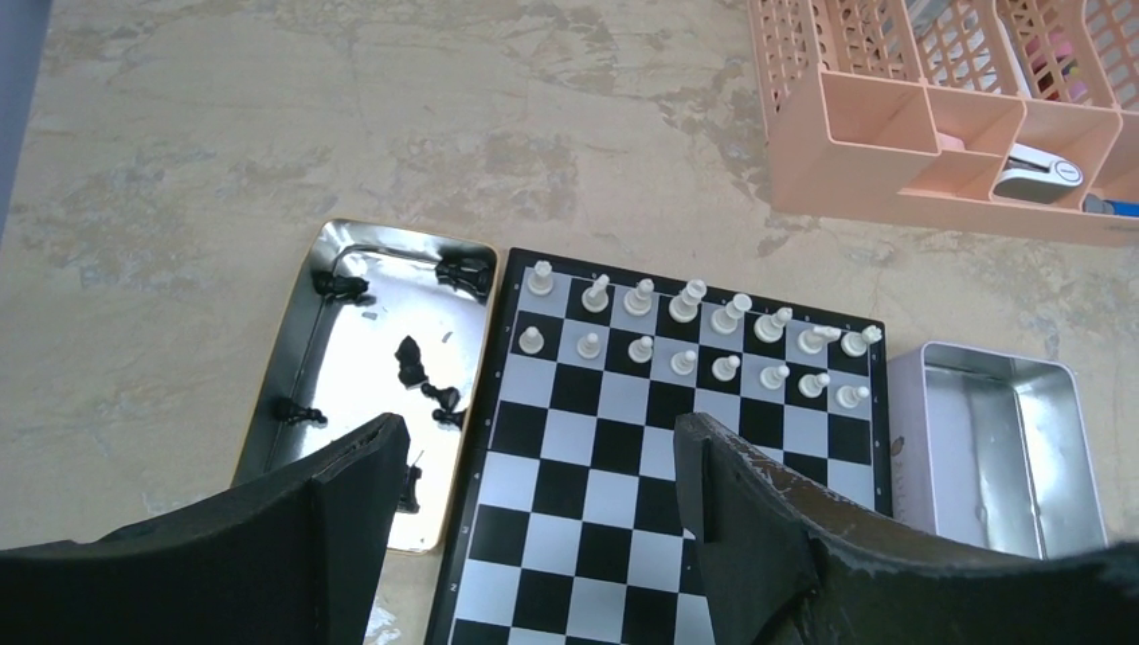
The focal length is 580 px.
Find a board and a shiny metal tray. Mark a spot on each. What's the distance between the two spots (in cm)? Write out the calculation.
Board: pixel (571, 570), depth ≈ 33.8 cm
Shiny metal tray: pixel (994, 483), depth ≈ 41.0 cm
Gap in the image plane ≈ 30.4 cm
Depth gap = 41.0 - 33.8 = 7.2 cm
Straight-line distance = √(gap in the image plane² + depth gap²) = √(30.4² + 7.2²) = 31.2 cm
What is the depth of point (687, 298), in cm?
37.7
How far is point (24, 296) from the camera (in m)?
0.367
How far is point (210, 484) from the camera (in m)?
0.343
